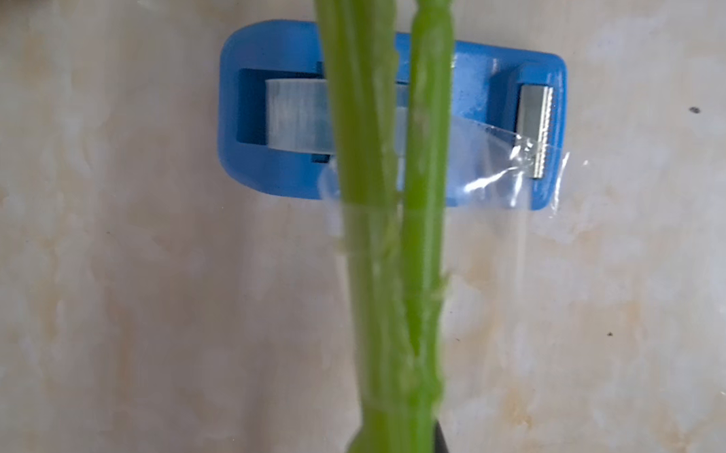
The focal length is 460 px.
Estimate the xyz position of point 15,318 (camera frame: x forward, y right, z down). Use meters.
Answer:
(0.272, -0.191, 0.047)

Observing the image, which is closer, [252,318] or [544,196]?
[544,196]

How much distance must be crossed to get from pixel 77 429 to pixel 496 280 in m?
0.241

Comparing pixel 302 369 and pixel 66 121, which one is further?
pixel 66 121

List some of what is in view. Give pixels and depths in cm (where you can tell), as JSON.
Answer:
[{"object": "clear strip", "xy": [505, 157]}, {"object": "cutter", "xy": [537, 131], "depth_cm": 13.0}]

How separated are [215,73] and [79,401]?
0.185 m

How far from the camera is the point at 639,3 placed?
0.151 meters

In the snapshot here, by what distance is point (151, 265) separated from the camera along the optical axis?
0.776 ft

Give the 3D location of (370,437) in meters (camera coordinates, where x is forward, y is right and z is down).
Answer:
(0.063, 0.001, 0.026)

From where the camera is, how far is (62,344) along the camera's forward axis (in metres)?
0.263

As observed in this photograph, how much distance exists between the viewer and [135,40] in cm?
22.0

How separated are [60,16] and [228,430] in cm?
21.0

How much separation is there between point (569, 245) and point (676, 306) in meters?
0.042

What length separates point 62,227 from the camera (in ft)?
0.825

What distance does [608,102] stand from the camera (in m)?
0.159

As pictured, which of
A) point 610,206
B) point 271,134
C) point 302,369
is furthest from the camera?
point 302,369

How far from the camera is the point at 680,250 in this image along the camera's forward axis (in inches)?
6.26

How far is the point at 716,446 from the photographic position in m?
0.166
